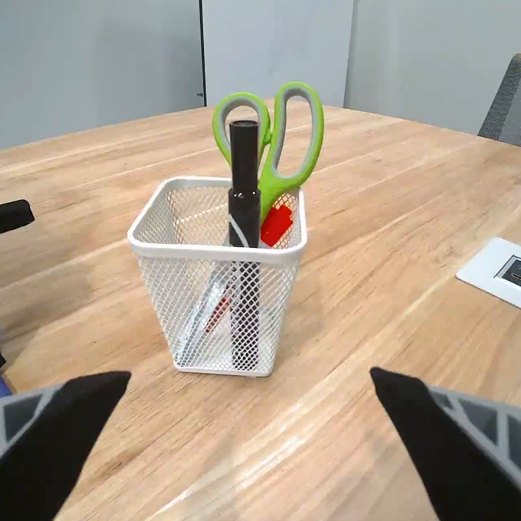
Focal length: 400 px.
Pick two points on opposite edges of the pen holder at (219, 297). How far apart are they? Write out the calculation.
True span ≈ 13.5 cm
Edges: (207, 372), (221, 178)
Span in pixels = sqrt((221 - 207)^2 + (372 - 178)^2) = 195 px
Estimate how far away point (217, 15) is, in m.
1.931
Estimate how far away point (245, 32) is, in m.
2.072
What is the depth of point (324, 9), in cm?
233.9
